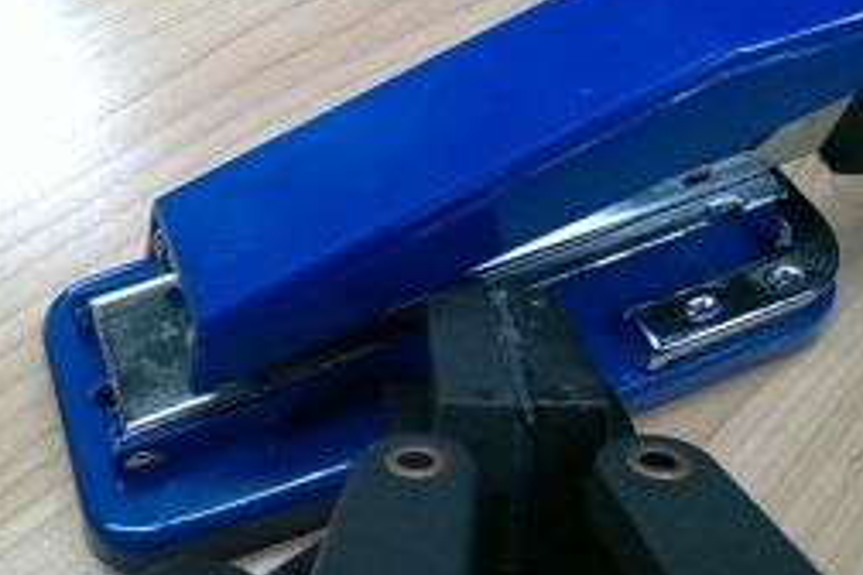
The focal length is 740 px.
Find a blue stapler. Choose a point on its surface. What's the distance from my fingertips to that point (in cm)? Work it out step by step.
Where the fingertips would meet: at (481, 378), depth ≈ 11.2 cm
Blue stapler: at (556, 159), depth ≈ 8.8 cm
Forward = object depth - fingertip depth = 8.8 - 11.2 = -2.4 cm
Right of the fingertips ≈ 0.7 cm
Down from the fingertips ≈ -2.8 cm
Straight-line distance = √(forward² + right² + down²) = √((-2.4)² + 0.7² + (-2.8)²) = 3.8 cm
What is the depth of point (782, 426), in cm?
12.7
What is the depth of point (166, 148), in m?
0.150
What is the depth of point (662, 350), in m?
0.116
